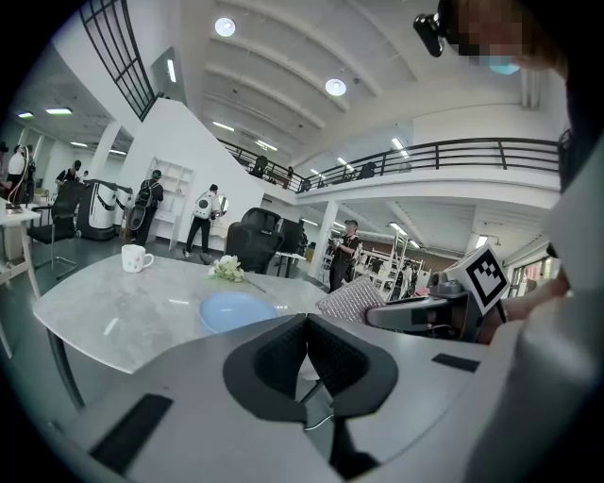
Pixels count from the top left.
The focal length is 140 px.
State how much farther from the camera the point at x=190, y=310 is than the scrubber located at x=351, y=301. by 0.17 m
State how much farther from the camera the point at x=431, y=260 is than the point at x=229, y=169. by 1.60 m
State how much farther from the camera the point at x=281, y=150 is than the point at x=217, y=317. by 5.21 m
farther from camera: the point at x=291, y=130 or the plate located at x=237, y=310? That would be the point at x=291, y=130.
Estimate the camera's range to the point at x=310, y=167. Depth: 5.74 m.
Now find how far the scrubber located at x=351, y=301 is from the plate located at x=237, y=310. Roughly 0.43 m.
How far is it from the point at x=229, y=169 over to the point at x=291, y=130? approx 3.35 m
